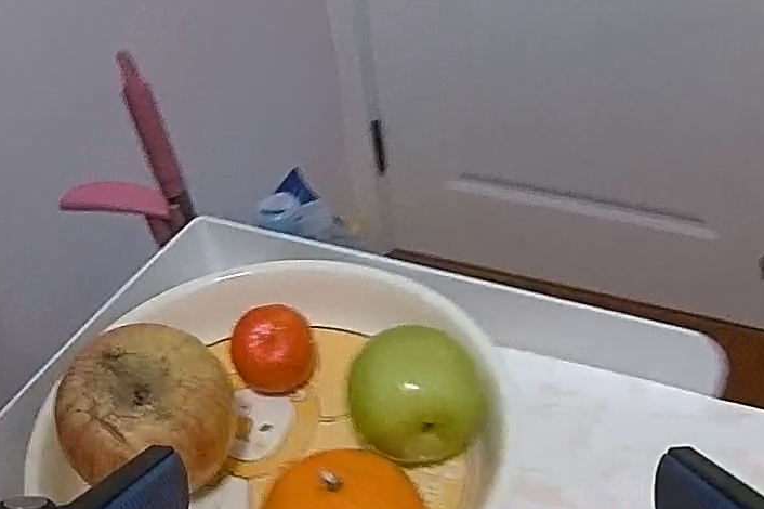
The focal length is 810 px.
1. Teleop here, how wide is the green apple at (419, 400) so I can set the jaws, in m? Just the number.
0.053
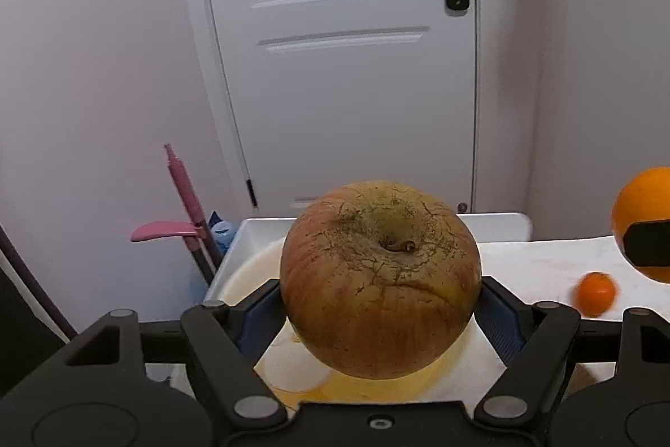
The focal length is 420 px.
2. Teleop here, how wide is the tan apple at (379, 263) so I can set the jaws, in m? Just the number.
0.063
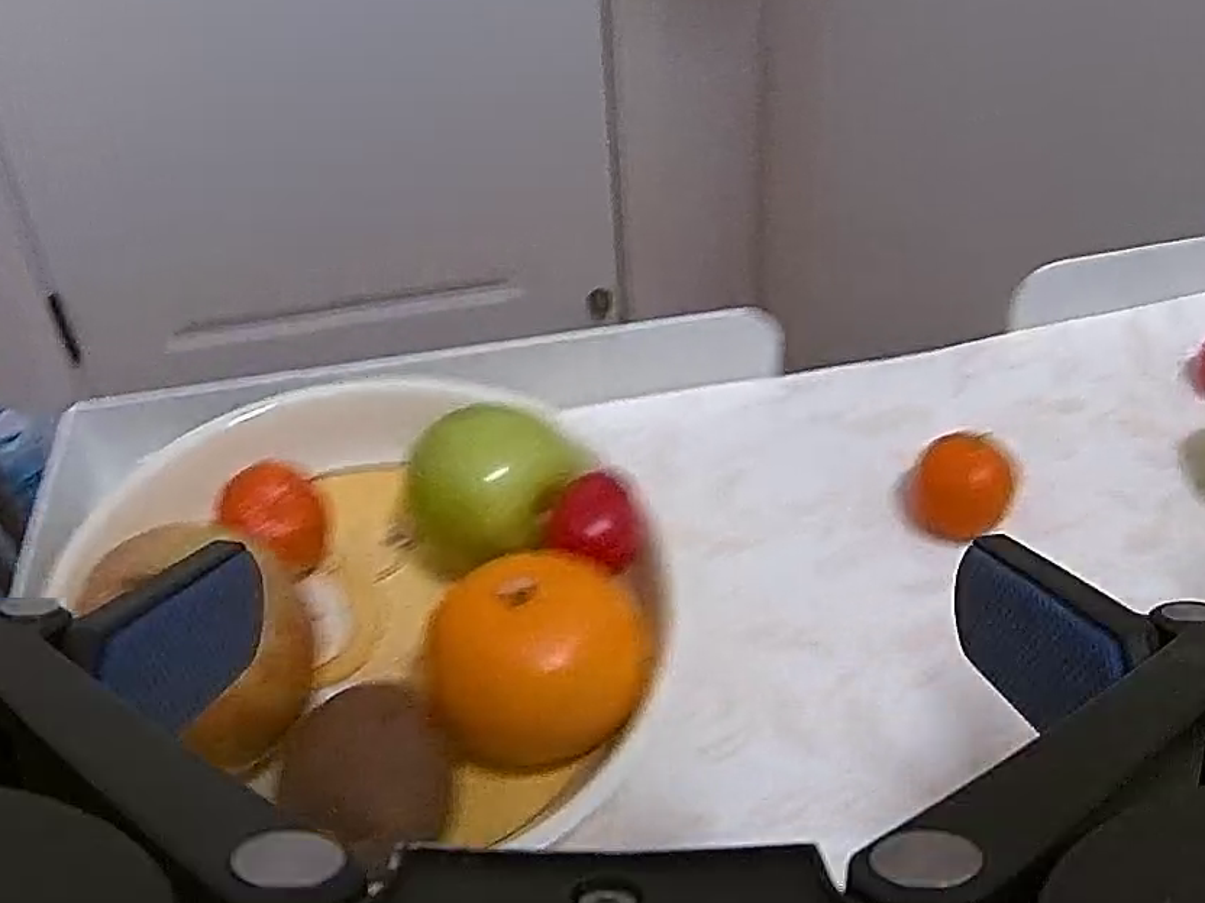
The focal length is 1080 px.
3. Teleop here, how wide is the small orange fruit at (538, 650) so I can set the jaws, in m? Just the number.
0.061
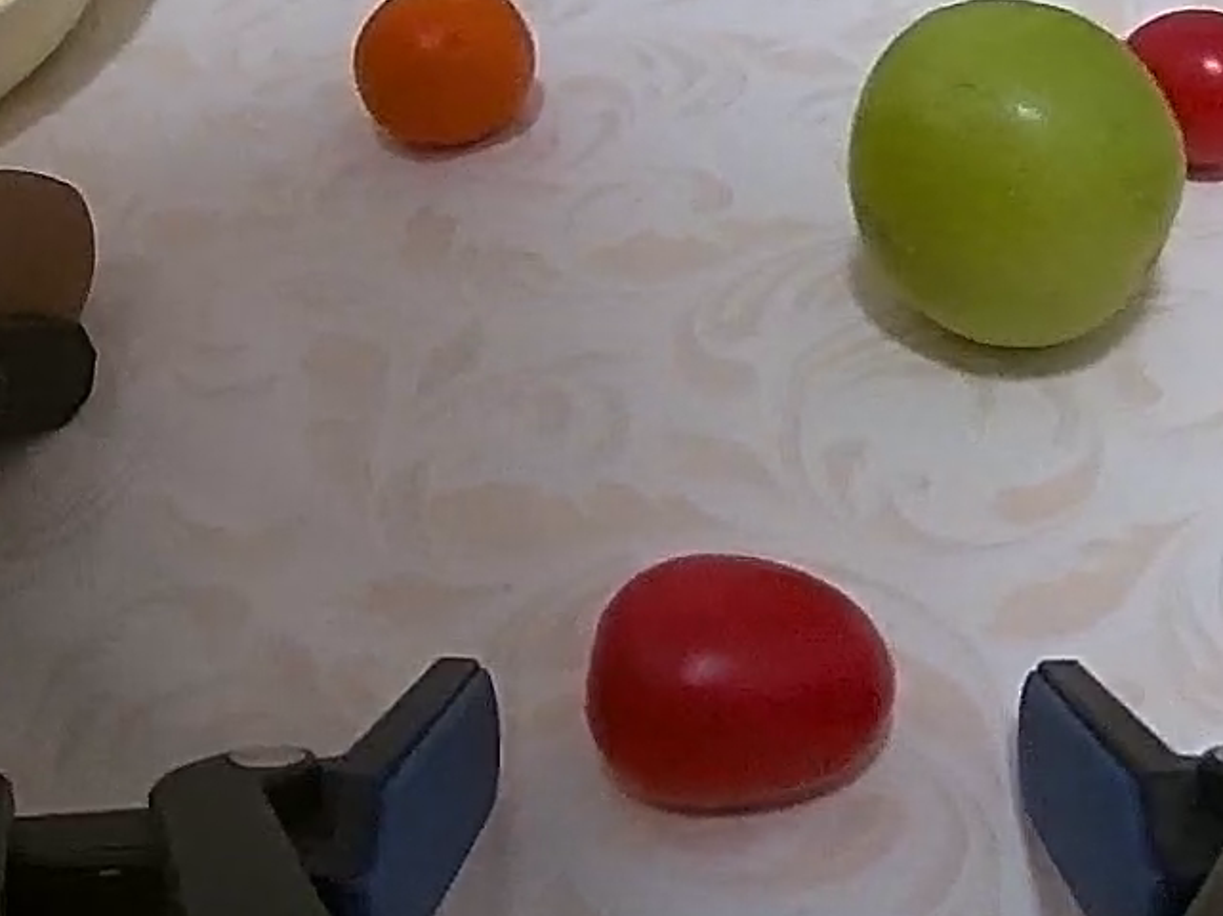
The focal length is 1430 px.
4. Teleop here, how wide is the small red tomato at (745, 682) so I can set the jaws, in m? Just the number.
0.035
